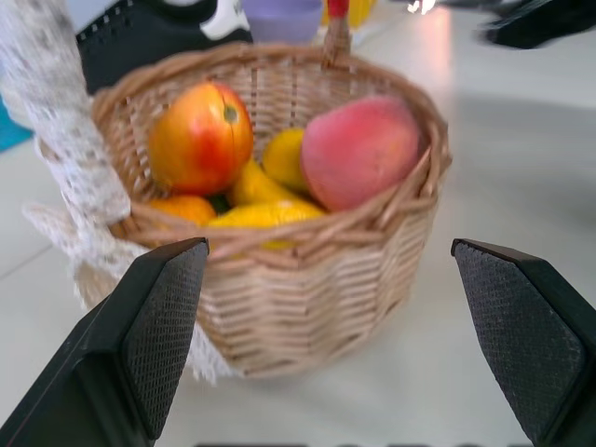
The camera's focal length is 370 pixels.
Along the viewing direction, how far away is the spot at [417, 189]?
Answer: I'd estimate 159 millimetres.
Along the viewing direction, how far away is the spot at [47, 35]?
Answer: I'd estimate 98 millimetres.
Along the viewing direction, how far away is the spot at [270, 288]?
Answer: I'd estimate 146 millimetres.
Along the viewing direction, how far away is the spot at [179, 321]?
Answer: I'd estimate 82 millimetres.
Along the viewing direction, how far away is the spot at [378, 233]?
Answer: I'd estimate 145 millimetres.
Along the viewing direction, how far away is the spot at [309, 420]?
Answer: I'd estimate 181 millimetres.
